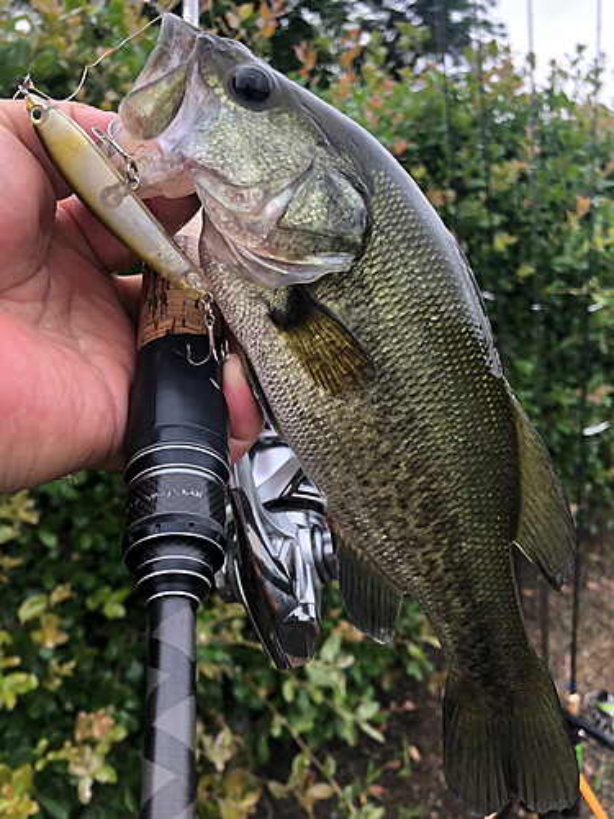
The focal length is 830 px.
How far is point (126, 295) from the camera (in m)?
0.28
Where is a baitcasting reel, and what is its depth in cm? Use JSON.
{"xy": [277, 551], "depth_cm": 27.2}
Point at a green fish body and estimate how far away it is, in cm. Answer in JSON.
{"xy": [382, 393], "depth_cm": 23.9}
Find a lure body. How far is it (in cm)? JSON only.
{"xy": [110, 195], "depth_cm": 20.2}
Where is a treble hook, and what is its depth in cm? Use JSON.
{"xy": [210, 336], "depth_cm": 23.3}
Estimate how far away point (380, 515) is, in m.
0.25
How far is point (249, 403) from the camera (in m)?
0.25
